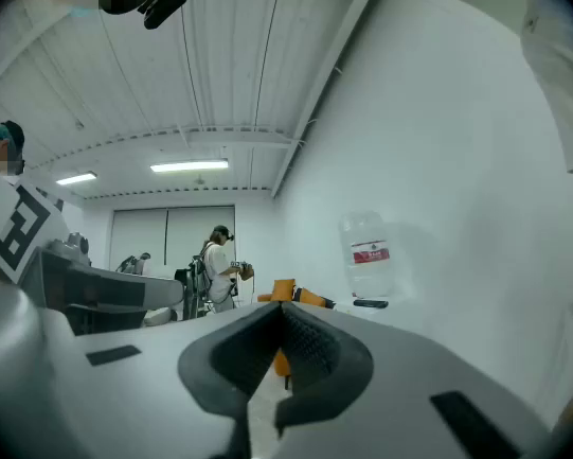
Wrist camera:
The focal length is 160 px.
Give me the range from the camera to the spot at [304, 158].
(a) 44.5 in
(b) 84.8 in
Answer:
b
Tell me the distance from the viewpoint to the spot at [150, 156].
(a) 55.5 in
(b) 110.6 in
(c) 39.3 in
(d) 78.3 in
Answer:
d
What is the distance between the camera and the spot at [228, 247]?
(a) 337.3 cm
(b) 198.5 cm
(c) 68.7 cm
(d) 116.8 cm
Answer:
a
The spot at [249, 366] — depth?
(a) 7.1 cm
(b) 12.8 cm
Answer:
a
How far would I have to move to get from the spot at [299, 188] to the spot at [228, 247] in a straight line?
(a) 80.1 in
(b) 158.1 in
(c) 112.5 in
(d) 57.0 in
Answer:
a
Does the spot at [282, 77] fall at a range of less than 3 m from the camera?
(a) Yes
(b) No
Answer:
a
